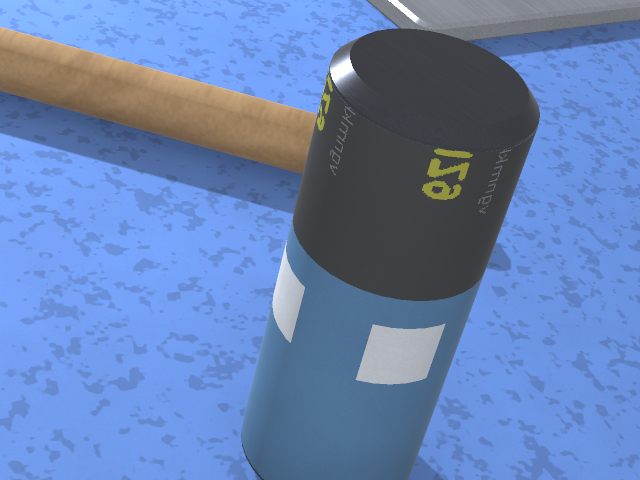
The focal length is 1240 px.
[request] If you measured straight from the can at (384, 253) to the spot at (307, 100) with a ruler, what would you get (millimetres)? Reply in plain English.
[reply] Around 258 mm.
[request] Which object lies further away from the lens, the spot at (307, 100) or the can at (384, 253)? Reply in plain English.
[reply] That would be the spot at (307, 100).
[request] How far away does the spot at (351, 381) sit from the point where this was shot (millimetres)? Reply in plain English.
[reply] Looks like 327 mm.
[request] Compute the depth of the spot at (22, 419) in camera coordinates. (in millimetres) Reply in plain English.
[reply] The camera is 365 mm from the spot at (22, 419).
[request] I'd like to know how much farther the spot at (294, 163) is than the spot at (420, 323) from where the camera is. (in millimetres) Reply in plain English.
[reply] By about 173 mm.
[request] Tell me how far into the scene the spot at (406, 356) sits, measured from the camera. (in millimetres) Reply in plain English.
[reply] 323 mm, roughly.
